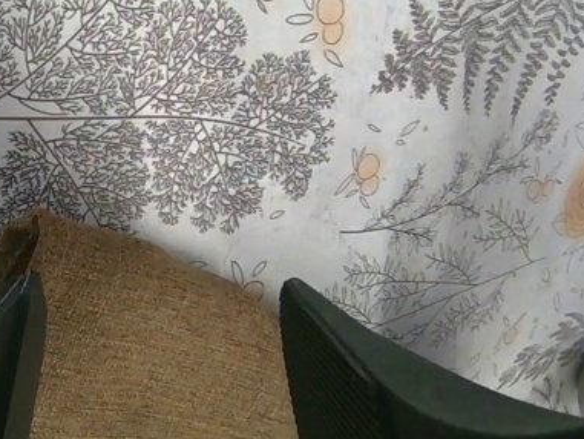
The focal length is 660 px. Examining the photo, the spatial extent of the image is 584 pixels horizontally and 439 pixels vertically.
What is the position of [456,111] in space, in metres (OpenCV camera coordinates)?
(0.060, -0.041, 0.263)

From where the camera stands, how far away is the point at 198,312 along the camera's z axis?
0.640ft

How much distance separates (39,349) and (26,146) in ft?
0.178

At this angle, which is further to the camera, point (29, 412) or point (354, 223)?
point (354, 223)

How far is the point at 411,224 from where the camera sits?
26.9 cm

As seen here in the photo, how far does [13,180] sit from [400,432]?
12.5cm

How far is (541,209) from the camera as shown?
32.4 cm

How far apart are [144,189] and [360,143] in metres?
0.084

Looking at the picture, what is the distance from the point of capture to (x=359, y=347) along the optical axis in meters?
0.103

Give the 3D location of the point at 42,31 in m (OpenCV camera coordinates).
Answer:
(-0.062, -0.047, 0.154)

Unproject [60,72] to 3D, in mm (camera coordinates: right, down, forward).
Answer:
(-59, -38, 160)

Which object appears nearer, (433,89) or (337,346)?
(337,346)

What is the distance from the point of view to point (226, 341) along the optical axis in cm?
20.2

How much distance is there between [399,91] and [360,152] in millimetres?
25

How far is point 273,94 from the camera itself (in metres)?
0.206

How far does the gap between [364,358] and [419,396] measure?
1.6 cm

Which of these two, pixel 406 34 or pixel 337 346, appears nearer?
pixel 337 346

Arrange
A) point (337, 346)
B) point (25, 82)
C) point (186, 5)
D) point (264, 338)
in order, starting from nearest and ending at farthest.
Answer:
1. point (337, 346)
2. point (25, 82)
3. point (186, 5)
4. point (264, 338)

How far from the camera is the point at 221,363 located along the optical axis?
0.664ft

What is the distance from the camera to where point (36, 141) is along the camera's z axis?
0.533 feet

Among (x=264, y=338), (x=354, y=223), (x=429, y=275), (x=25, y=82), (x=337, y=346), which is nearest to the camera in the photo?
(x=337, y=346)

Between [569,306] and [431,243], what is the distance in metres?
0.130

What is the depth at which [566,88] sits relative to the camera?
0.988ft
